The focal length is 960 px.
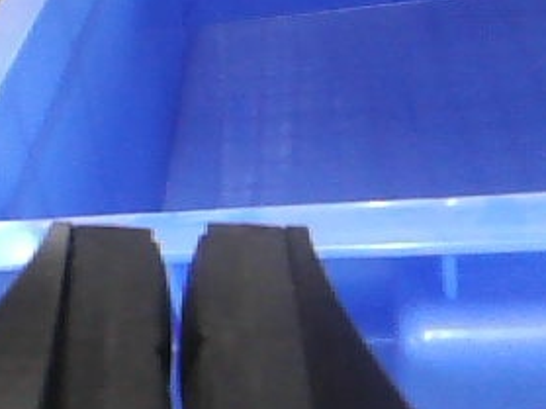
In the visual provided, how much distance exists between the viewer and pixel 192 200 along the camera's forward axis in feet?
1.547

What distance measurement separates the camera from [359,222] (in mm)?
190

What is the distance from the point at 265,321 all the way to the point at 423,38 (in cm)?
49.6

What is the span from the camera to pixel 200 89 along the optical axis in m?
0.554

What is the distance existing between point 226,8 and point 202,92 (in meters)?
0.083

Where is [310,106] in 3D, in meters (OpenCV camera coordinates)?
(0.021, -0.053, 0.531)

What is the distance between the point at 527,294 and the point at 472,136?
0.310 meters

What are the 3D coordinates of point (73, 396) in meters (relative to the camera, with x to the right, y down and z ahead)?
(-0.018, 0.017, 0.090)

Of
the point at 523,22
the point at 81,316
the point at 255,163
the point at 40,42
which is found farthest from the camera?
the point at 523,22

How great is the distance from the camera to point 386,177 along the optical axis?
47.6cm

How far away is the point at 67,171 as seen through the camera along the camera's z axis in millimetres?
318

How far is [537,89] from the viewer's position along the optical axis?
0.520 metres

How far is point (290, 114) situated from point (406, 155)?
71mm

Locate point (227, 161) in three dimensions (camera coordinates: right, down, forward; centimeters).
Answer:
(-2.2, -2.2, 49.6)

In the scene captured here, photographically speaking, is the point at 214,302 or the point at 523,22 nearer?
the point at 214,302

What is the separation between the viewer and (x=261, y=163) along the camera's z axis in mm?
493

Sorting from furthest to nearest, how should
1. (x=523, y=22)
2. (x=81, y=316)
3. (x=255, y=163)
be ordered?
(x=523, y=22) > (x=255, y=163) > (x=81, y=316)

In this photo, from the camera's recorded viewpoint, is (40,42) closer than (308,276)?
No

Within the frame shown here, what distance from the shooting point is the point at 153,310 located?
0.338ft

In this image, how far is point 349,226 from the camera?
0.189 m

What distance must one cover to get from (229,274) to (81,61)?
0.827ft

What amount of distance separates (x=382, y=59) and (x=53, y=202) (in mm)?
301

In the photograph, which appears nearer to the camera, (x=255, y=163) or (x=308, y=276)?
(x=308, y=276)
